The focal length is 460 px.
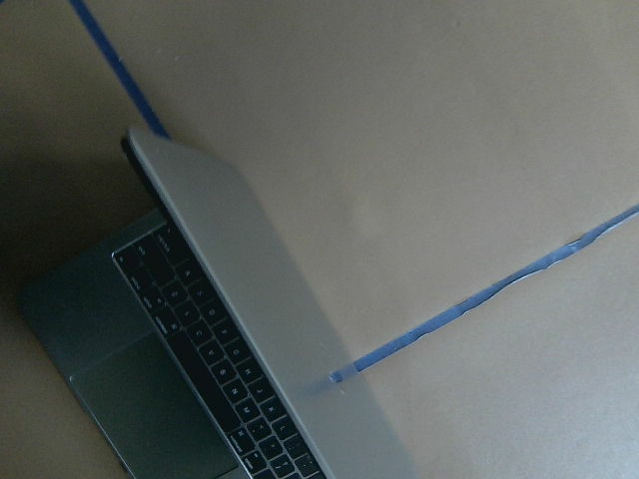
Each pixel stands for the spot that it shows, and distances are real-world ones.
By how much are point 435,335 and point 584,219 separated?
0.488 ft

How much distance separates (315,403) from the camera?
0.204 meters

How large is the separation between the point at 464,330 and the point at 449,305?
0.024m

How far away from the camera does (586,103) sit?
1.164 ft

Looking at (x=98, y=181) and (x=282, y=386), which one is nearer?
(x=282, y=386)

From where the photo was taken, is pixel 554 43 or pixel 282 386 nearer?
pixel 282 386

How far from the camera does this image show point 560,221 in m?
0.366

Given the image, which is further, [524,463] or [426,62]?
[524,463]

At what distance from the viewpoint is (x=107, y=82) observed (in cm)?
36.5

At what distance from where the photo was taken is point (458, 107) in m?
0.359

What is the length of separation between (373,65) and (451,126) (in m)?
0.076

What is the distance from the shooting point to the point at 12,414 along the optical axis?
1.308 ft

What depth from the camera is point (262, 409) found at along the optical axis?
0.381 m

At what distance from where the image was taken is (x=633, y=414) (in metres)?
0.383

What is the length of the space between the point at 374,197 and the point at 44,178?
0.267 meters

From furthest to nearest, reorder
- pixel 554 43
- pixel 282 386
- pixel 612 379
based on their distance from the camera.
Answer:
pixel 612 379 > pixel 554 43 > pixel 282 386

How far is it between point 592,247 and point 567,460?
0.595ft

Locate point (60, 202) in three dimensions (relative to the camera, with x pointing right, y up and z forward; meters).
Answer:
(-0.211, 0.033, 0.377)

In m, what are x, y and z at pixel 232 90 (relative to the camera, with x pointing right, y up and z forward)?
(-0.069, 0.119, 0.363)

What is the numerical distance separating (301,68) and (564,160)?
217 mm

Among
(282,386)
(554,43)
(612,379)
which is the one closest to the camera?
(282,386)

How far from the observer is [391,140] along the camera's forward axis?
0.363 metres

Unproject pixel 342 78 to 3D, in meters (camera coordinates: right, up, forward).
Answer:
(0.018, 0.127, 0.359)
